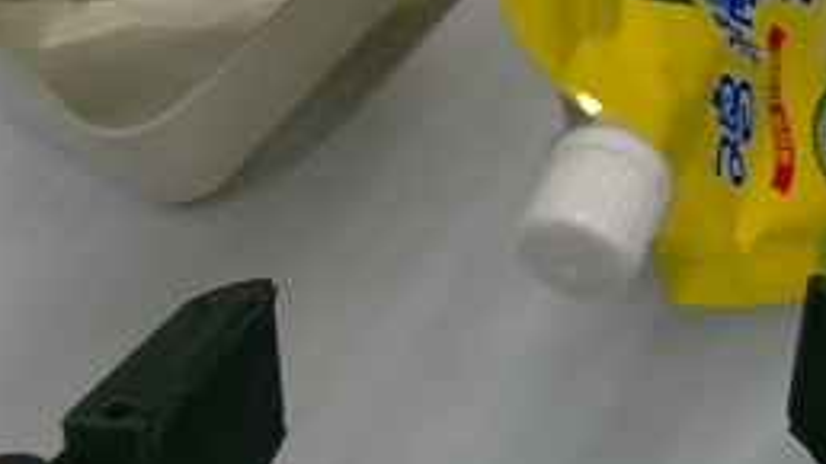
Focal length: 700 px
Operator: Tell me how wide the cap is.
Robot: 20 millimeters
